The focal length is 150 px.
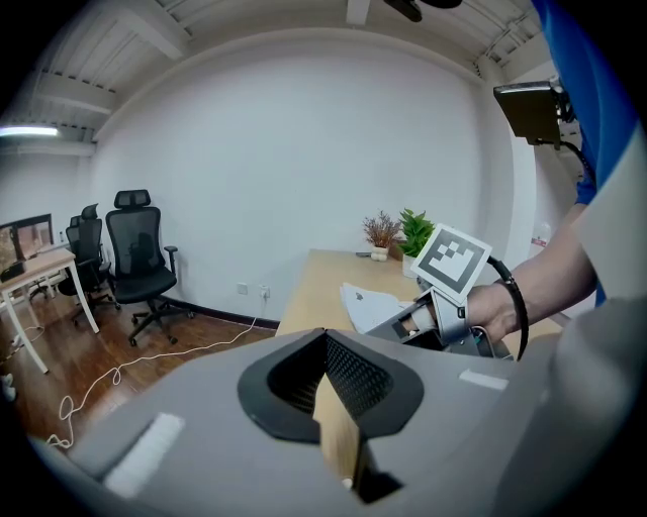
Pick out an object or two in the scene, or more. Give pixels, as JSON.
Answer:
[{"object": "book", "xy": [369, 302]}]

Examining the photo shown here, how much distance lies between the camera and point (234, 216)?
1012 millimetres

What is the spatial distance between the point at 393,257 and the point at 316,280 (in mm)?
629

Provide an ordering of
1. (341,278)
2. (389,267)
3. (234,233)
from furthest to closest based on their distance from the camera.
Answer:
1. (234,233)
2. (389,267)
3. (341,278)

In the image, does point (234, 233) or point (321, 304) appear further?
point (234, 233)

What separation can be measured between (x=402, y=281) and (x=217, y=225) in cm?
127.1

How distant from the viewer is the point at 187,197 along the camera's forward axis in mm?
964

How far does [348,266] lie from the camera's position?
0.738 metres

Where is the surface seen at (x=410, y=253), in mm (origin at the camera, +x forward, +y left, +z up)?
(607, -387, 11)

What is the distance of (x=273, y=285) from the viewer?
1143 mm

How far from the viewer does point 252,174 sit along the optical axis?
0.932 metres

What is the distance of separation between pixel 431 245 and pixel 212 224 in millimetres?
1335

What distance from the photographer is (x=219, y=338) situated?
104.5 centimetres

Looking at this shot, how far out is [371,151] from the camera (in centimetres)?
87.8

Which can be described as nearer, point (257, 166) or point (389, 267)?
point (389, 267)

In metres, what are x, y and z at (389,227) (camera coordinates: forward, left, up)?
(0.807, -0.381, 0.163)

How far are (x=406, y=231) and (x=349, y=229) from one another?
1.500ft

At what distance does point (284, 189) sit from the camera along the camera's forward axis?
959 millimetres
